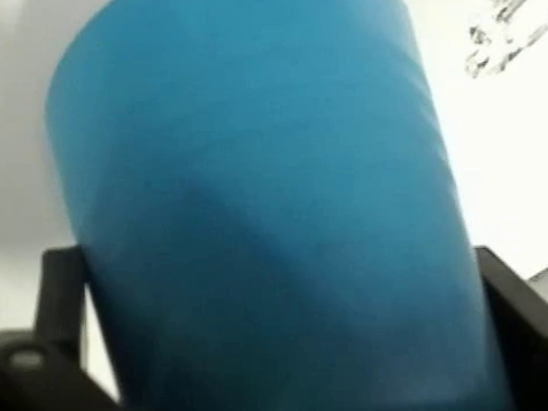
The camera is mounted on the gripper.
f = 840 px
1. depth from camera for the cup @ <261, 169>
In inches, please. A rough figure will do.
5 in
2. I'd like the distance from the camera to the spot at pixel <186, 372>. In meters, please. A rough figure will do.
0.13 m
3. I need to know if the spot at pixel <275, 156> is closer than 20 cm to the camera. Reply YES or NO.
YES
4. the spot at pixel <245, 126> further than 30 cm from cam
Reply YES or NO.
NO
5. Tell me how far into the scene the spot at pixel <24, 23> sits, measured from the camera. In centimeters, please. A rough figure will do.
18 cm
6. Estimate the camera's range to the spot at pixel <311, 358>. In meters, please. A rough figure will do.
0.12 m
